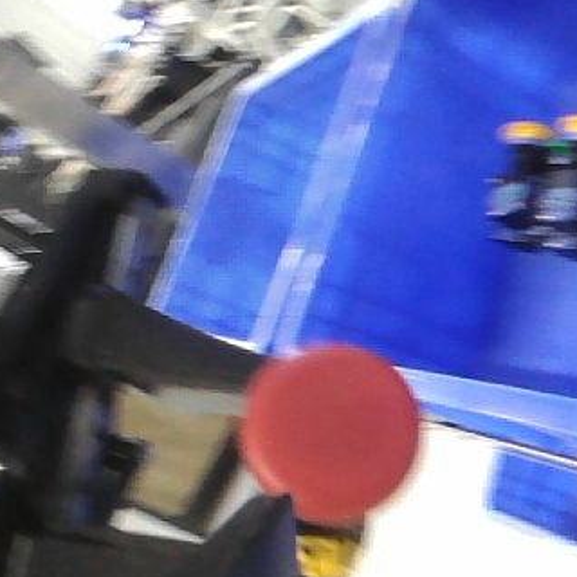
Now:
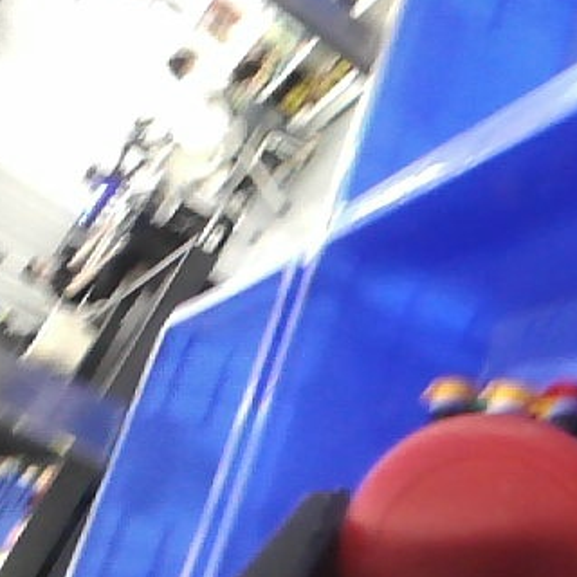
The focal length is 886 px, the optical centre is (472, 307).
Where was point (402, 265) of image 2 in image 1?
[492, 11]
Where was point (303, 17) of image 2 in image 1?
out of view
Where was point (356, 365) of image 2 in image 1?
[443, 104]
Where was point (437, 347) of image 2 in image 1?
[516, 98]
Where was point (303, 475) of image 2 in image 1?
[393, 196]
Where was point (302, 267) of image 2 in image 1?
[394, 12]
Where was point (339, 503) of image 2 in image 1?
on the gripper
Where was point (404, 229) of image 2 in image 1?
out of view
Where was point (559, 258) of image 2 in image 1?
out of view
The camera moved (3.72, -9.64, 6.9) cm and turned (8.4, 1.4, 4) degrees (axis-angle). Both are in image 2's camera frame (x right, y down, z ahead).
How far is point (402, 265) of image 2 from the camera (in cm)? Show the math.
Same point in image 1: (492, 11)
Lens distortion: small
Without the rotation = (492, 11) rotated by (-8.4, -1.4, -4) degrees = (454, 150)
Parallax in y = 150 - 265 = -115 px
Pixels from centre = 150 - 307 = -157 px
Depth = (focal length × move down - pixels from centre × move ahead) / parallax = (886 × (-9.64) - (-157) × 6.9) / (-115) = (-8541.04 - (-1083.3)) / (-115) = -7457.74 / (-115) = 64.8 cm
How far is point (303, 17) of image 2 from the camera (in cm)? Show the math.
Same point in image 1: out of view, so can't triangulate
Depth ≈ 126.1 cm
